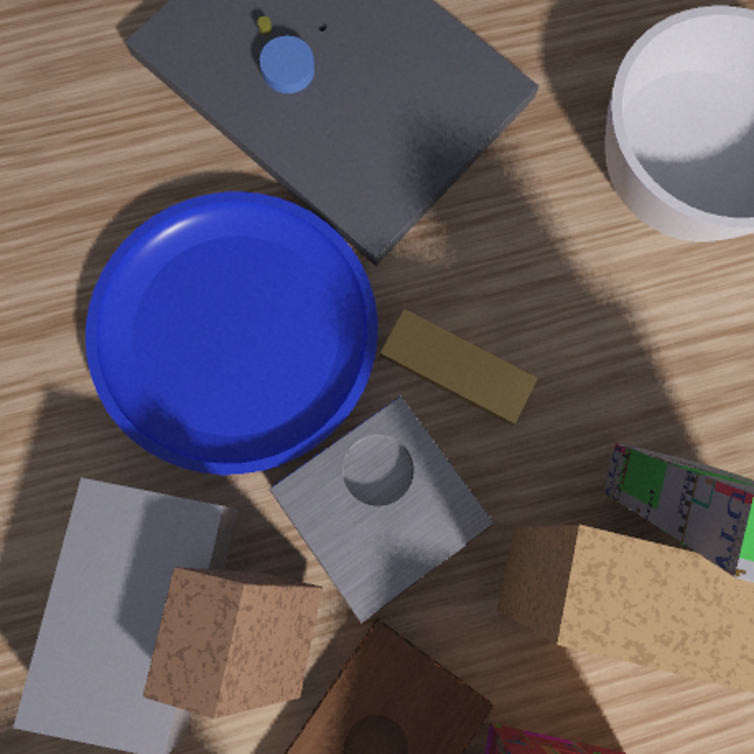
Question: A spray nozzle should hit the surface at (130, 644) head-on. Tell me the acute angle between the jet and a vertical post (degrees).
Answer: 0°.

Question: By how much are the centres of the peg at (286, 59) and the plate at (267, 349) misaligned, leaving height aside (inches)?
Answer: 5 inches.

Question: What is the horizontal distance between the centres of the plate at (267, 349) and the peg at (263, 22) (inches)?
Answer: 6 inches.

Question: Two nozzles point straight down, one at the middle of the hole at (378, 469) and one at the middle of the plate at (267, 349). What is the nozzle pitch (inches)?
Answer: 4 inches.

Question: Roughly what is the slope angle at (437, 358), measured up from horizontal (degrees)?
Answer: 0°.

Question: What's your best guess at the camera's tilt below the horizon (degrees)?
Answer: 79°.

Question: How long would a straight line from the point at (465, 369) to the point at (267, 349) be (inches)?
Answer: 4 inches.

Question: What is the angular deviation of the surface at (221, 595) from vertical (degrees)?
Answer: 69°.

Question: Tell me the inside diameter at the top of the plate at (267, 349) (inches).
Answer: 5 inches.

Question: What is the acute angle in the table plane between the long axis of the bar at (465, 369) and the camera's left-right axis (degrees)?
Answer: 28°.

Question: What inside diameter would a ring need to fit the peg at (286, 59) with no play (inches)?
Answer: 1 inch.

